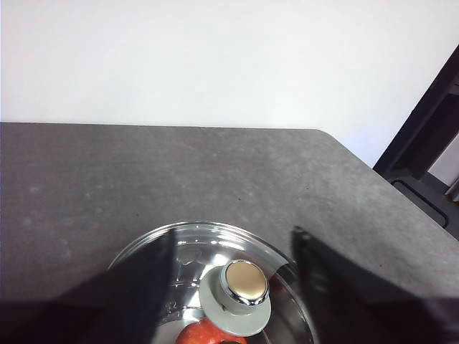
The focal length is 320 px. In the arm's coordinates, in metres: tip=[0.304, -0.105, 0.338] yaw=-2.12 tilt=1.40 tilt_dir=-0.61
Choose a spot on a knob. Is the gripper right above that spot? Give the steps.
Knob: pixel (244, 284)
Where the gripper would land: below the picture
Gap right in the picture: about 0.050 m
Gap up in the picture: about 0.089 m
Picture right, in the arm's axes = (cos(yaw), sin(yaw)) = (cos(-2.12), sin(-2.12)) = (-0.522, -0.853)
Picture up, in the arm's axes = (-sin(yaw), cos(yaw)) = (0.853, -0.522)
Move = gap right * picture right + gap up * picture up = 0.050 * (-0.522, -0.853) + 0.089 * (0.853, -0.522) = (0.050, -0.089) m
New position = tip + move = (0.304, -0.105) + (0.050, -0.089) = (0.354, -0.194) m
Distance to move = sqrt(0.050^2 + (-0.089)^2) = 0.102 m
Lined up (within 0.02 m)? 0.102 >= 0.02, so no
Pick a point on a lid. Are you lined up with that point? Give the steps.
Lid: pixel (216, 279)
Where the gripper would land: below the picture
Gap right in the picture: about 0.029 m
Gap up in the picture: about 0.101 m
Picture right, in the arm's axes = (cos(yaw), sin(yaw)) = (cos(-2.12), sin(-2.12)) = (-0.522, -0.853)
Picture up, in the arm's axes = (-sin(yaw), cos(yaw)) = (0.853, -0.522)
Move = gap right * picture right + gap up * picture up = 0.029 * (-0.522, -0.853) + 0.101 * (0.853, -0.522) = (0.071, -0.077) m
New position = tip + move = (0.304, -0.105) + (0.071, -0.077) = (0.375, -0.182) m
Distance to move = sqrt(0.071^2 + (-0.077)^2) = 0.105 m
Lined up (within 0.02 m)? 0.105 >= 0.02, so no
